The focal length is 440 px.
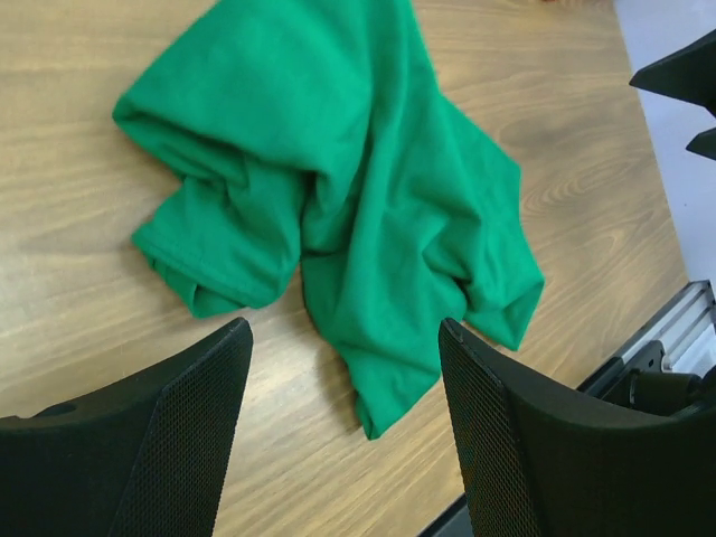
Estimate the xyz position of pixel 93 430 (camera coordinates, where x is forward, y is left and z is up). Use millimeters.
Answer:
(63, 39, -23)

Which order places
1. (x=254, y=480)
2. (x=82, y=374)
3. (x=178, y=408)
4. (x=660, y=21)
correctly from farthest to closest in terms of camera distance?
1. (x=660, y=21)
2. (x=254, y=480)
3. (x=82, y=374)
4. (x=178, y=408)

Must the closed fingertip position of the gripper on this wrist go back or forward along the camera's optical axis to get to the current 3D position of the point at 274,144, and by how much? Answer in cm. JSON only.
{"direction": "forward", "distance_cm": 4.0}

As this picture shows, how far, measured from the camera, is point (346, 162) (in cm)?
20.5

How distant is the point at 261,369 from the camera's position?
9.83 inches

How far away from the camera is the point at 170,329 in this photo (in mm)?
224

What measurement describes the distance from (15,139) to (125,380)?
0.559 ft

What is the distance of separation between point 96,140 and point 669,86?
0.412 m

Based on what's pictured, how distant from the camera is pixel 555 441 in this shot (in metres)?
0.061

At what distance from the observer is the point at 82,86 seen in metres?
0.215

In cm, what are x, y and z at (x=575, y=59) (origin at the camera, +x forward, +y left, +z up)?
(52.6, -26.1, 26.0)

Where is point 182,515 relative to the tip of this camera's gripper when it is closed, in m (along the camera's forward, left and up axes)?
(-0.055, 0.032, -0.033)

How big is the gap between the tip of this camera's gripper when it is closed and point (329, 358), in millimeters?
132

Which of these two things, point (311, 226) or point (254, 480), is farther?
point (254, 480)

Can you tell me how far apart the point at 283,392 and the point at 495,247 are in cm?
17.3

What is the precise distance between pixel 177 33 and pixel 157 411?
0.787 feet

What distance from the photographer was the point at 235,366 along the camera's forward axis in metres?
0.132

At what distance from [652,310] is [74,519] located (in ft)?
2.136

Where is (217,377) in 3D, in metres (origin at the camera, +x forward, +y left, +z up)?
(0.116, 0.038, -0.027)

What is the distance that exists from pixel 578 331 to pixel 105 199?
43.4 centimetres

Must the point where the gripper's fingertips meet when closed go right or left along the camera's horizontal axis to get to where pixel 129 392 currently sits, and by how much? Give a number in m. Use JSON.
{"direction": "left", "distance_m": 0.039}

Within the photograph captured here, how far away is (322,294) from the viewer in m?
0.258

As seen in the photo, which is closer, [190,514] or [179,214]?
[190,514]

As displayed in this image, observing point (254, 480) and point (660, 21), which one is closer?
point (254, 480)

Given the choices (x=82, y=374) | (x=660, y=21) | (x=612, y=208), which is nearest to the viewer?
(x=82, y=374)

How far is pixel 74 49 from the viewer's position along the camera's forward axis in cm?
21.5

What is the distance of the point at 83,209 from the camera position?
0.683 ft
